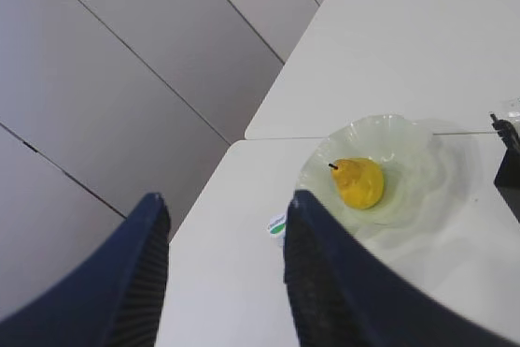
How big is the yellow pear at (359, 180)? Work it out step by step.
Physical size: about 7.1 cm
Edges: (350, 158), (370, 206)
Apparent size = sqrt((370 - 350)^2 + (206 - 158)^2) = 52 px
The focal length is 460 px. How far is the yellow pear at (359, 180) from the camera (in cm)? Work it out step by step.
Distance = focal length * physical size / apparent size = 460 * 7.1 / 52 = 62.8 cm
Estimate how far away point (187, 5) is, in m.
1.591
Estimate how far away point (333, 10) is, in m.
1.212
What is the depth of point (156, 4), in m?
1.516
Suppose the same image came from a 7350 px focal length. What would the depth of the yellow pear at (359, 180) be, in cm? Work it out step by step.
Distance = focal length * physical size / apparent size = 7350 * 7.1 / 52 = 1003.6 cm
